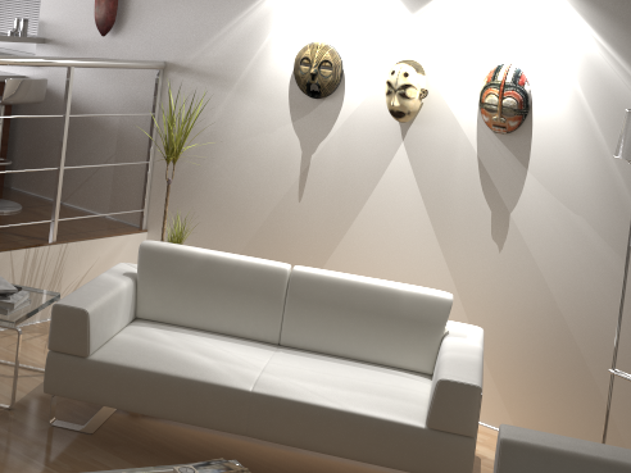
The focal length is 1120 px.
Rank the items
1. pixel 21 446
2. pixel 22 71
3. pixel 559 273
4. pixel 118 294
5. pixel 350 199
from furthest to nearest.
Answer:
pixel 22 71
pixel 350 199
pixel 559 273
pixel 118 294
pixel 21 446

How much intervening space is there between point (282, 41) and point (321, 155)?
0.68m

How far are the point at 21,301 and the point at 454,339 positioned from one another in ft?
6.41

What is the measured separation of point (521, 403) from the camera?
5.72 meters

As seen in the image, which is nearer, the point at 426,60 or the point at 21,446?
the point at 21,446

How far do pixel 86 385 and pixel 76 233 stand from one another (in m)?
1.96

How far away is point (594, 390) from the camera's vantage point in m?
5.51

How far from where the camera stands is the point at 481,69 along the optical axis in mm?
5627

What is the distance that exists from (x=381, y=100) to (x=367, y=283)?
3.85ft

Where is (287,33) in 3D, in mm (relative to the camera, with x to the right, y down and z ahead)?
(-146, -1126, 6237)

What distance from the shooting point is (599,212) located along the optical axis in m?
5.39

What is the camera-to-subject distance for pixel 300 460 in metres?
5.07

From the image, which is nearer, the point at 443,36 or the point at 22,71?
the point at 443,36

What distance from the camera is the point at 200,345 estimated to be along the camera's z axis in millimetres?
5074

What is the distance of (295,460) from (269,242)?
65.8 inches

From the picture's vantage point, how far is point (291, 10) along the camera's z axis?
621 centimetres

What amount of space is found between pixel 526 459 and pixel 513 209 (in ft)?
6.07

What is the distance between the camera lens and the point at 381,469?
16.8 ft

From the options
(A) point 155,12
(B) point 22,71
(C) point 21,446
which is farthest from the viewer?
(B) point 22,71

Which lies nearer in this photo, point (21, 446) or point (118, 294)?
point (21, 446)

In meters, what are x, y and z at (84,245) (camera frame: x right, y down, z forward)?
(-1.34, 0.06, 6.52)

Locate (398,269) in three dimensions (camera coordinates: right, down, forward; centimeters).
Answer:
(42, 16, 601)

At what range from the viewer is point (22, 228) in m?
6.53
